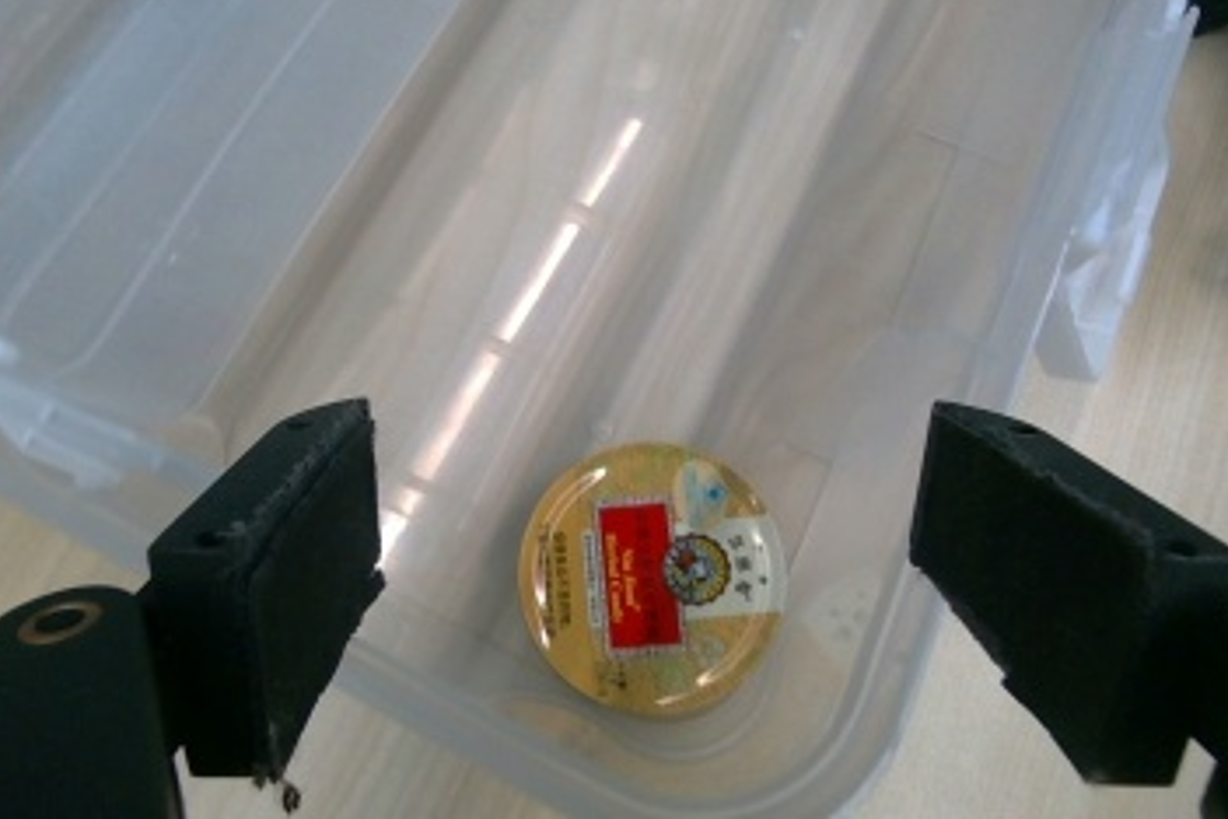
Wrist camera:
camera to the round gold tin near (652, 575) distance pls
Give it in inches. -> Depth: 7.8 inches.
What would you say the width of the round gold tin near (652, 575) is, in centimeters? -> It measures about 6.9 centimeters.
